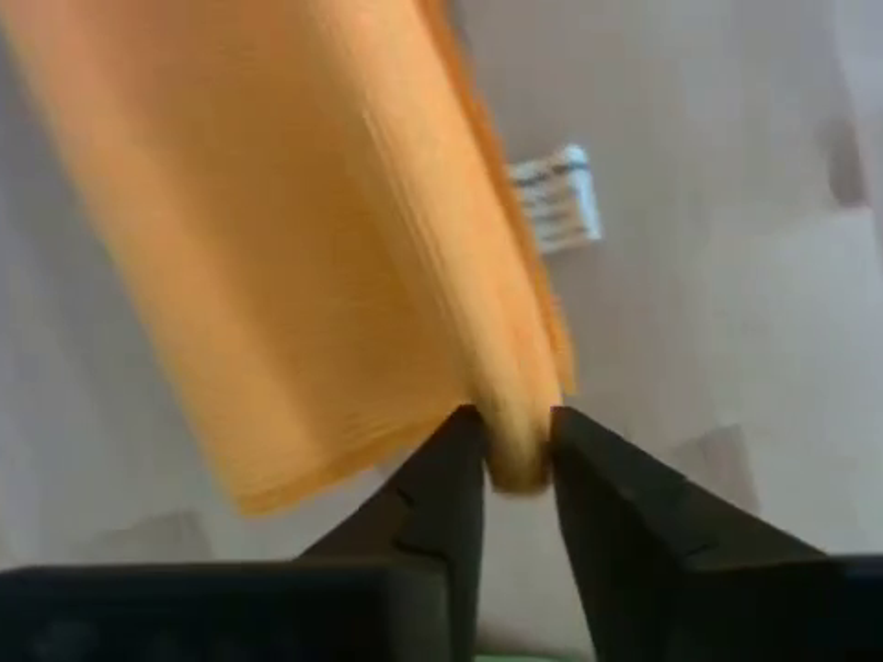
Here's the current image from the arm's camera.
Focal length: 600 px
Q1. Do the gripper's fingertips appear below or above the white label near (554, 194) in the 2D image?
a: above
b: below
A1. b: below

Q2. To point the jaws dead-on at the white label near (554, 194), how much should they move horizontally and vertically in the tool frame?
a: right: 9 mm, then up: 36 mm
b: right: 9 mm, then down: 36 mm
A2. a: right: 9 mm, then up: 36 mm

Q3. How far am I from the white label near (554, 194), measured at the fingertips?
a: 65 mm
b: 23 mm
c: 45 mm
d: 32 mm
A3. a: 65 mm

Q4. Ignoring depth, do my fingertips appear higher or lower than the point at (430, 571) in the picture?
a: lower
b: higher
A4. b: higher

